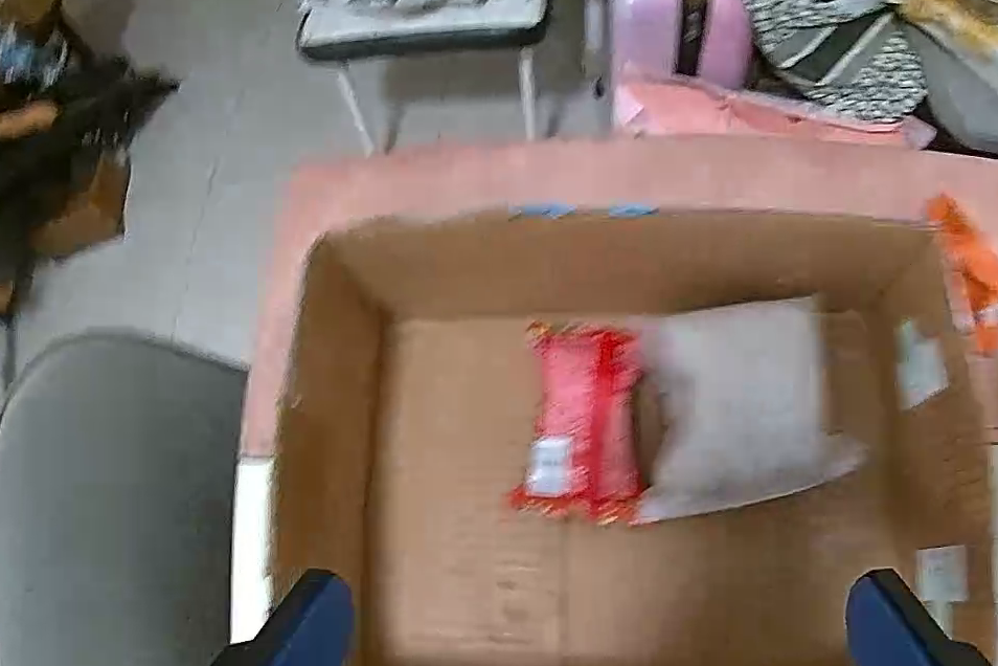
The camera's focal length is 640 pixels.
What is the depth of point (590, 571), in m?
0.36
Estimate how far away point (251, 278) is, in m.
1.26
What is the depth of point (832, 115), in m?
0.94
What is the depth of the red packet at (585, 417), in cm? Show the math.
Real size ~ 11.1 cm
Edge pixels: (575, 513), (595, 325)
Size in the image = sqrt((595 - 575)**2 + (513 - 325)**2) = 189 px
Depth = focal length * real size / size in the image = 640 * 11.1 / 189 = 37.6 cm
